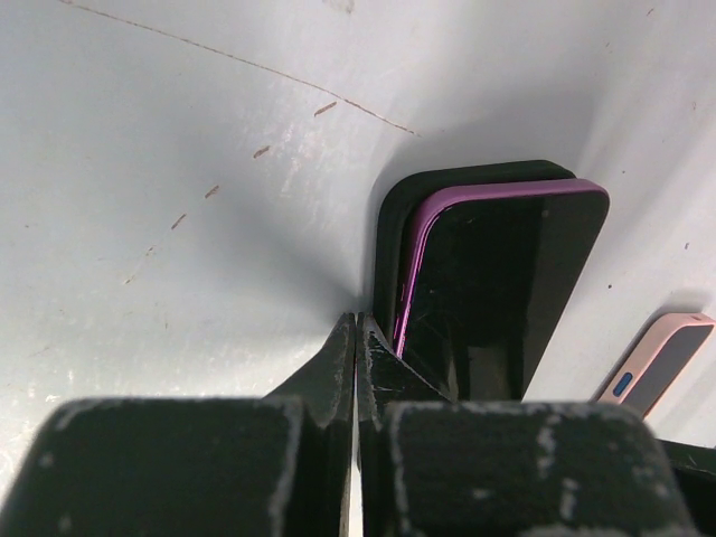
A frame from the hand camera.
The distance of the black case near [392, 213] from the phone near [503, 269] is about 1.9 inches.
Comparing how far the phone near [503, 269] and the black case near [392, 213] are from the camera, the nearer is the black case.
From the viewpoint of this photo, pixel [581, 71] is 5.6 inches away.
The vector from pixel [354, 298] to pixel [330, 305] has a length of 0.3 inches.
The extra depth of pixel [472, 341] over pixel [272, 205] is 2.0 inches.
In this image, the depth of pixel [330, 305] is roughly 5.8 inches.
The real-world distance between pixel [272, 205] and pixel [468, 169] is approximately 2.5 inches.
